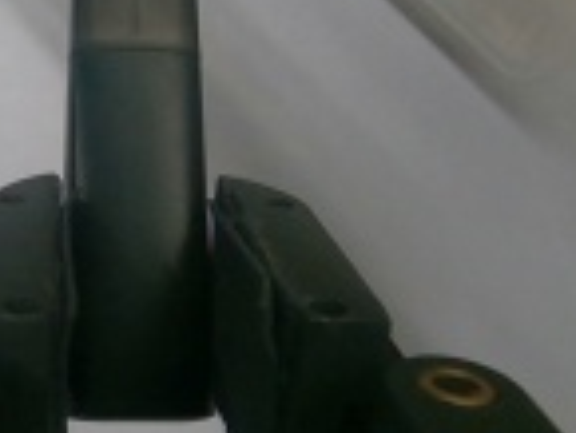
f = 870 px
- Find the distance between the dark block located at (x=137, y=152) and the camera. Answer in centimeters.
= 9.4
- Find the distance between the surface at (x=498, y=53) and the camera. Answer in centimeters.
= 20.7
- Find the distance between the surface at (x=387, y=117) and the camera. Answer in centimeters.
= 19.9
- Find the distance between the surface at (x=85, y=331) and the camera. Answer in centimeters.
= 9.1
- Find the distance between the surface at (x=152, y=395) and the camera. Answer in centimeters.
= 9.3
- Find the distance between the surface at (x=526, y=41) and the camera. Answer in centimeters.
= 20.9
- In this picture, how far from the camera is the surface at (x=387, y=5)? Answer in centimeters.
= 20.8
